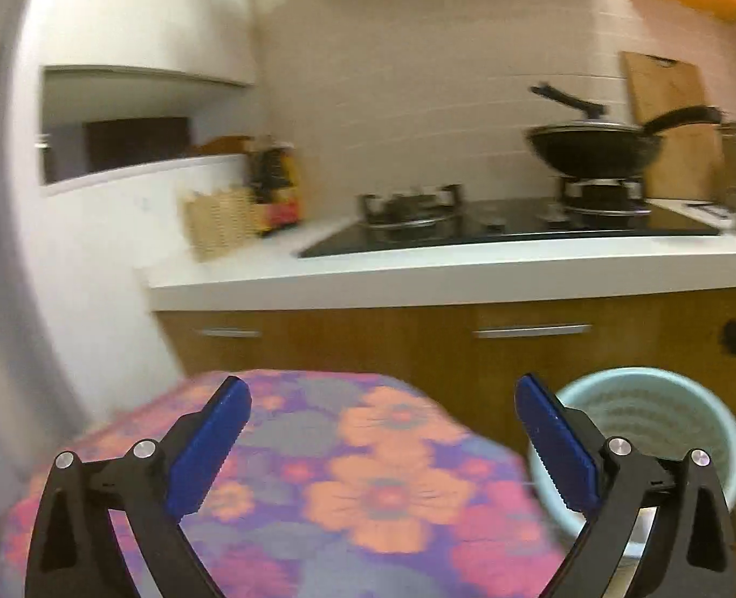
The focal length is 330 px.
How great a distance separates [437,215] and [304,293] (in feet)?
1.080

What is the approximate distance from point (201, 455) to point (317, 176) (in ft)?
3.327

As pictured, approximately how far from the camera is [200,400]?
374mm

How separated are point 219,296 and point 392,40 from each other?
0.838 metres

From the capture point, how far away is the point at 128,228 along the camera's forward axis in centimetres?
53.4

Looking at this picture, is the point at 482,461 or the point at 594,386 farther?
the point at 594,386

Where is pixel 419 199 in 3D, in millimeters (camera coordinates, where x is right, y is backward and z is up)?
(103, -645, 201)

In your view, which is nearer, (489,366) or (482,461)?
(482,461)

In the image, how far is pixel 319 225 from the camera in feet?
2.878

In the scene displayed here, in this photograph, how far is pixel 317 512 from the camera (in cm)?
21.9

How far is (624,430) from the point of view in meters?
0.351

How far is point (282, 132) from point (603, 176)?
3.039 ft

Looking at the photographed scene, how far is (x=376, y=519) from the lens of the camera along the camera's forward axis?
0.207 metres

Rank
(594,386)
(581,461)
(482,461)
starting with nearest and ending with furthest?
(581,461)
(482,461)
(594,386)

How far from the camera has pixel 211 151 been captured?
0.827 m

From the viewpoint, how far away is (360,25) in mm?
745

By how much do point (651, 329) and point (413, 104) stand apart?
2.656 feet

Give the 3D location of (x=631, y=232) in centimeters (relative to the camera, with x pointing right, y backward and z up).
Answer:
(36.8, -34.9, 9.0)

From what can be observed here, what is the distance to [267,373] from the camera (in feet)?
1.366

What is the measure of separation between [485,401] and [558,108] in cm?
79.0

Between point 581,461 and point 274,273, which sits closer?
point 581,461

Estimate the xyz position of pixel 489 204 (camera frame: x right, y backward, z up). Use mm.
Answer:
(300, -756, 233)

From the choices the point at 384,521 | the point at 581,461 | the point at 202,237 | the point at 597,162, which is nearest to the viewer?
the point at 581,461
